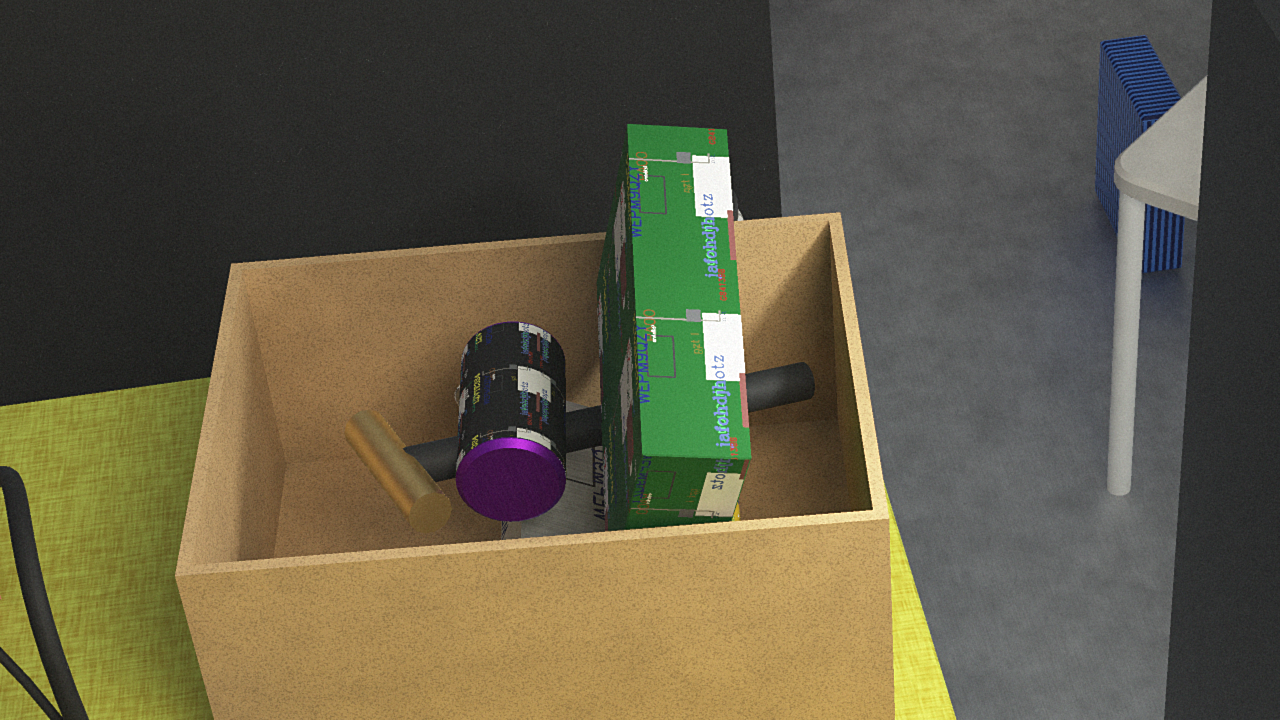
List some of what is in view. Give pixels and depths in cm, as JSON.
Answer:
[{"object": "can", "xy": [512, 422], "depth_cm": 145.9}]

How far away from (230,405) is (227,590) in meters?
0.18

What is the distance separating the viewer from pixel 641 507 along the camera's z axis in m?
1.36

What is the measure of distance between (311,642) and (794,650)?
0.28 meters

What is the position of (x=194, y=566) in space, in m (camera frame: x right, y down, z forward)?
(-0.250, 0.116, 1.380)

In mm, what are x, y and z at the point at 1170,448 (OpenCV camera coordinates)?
(646, 108, 2990)

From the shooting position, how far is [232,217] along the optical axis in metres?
2.08

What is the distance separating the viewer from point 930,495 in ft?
9.71

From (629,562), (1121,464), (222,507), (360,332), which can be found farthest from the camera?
(1121,464)

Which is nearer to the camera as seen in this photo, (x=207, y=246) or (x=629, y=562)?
(x=629, y=562)

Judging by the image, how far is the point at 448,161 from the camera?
81.45 inches

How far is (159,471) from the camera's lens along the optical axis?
5.635 ft

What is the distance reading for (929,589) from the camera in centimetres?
283.2

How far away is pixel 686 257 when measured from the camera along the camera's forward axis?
1.40 meters

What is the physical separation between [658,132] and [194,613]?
15.24 inches

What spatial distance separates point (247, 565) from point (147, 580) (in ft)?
0.90

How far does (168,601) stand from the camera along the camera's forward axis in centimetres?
161.1

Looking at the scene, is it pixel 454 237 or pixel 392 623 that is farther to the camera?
pixel 454 237
